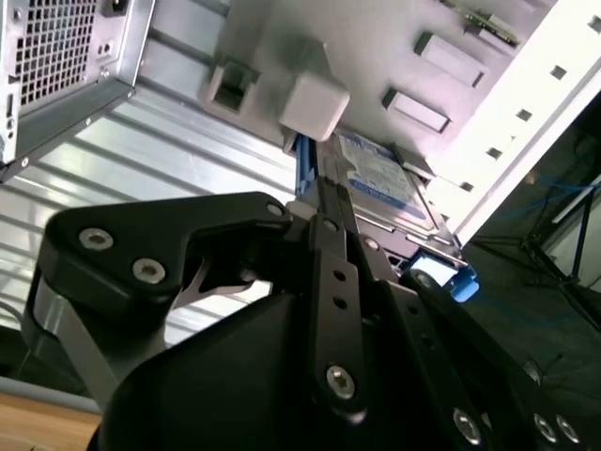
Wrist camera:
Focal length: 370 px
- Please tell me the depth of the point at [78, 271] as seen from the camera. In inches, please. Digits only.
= 2.7
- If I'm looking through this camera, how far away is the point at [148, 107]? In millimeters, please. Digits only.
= 323
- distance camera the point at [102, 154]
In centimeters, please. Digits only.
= 34.8
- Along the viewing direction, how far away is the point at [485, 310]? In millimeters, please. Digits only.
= 1571
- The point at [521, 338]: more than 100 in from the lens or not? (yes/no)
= No
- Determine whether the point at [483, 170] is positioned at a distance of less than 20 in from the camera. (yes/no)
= Yes
